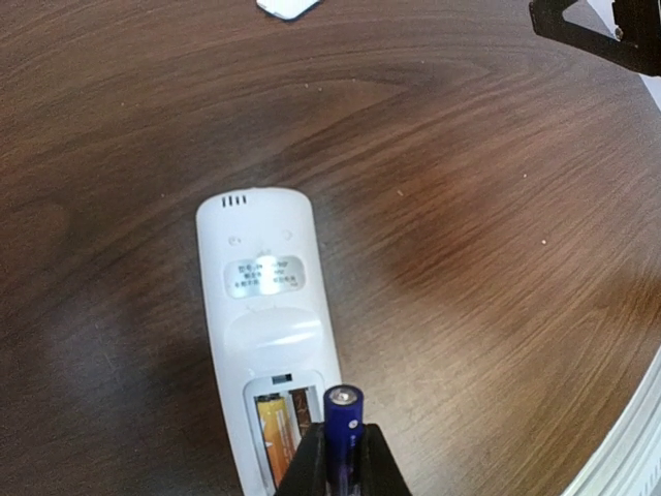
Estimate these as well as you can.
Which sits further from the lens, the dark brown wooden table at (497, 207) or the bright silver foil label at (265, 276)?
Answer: The dark brown wooden table.
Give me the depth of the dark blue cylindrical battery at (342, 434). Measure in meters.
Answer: About 0.079 meters.
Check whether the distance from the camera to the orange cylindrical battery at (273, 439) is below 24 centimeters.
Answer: Yep.
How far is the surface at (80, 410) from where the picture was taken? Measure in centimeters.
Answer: About 10.3 centimeters.
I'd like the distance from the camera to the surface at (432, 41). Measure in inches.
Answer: About 7.6 inches.
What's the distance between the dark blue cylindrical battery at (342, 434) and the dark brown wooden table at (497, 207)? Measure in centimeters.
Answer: About 15.0 centimeters.
